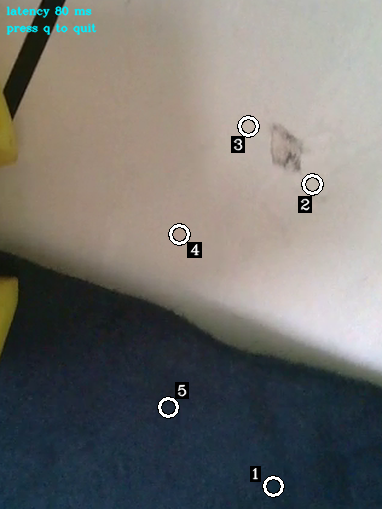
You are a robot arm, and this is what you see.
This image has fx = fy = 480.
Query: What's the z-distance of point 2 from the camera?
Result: 9.0 centimetres.
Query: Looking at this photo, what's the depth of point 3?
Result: 8.7 centimetres.
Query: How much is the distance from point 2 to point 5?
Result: 5.1 centimetres.
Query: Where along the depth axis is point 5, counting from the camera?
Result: 9.7 centimetres.
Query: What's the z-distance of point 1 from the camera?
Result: 10.4 centimetres.
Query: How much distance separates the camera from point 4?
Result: 9.3 centimetres.
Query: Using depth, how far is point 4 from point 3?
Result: 2.4 centimetres.
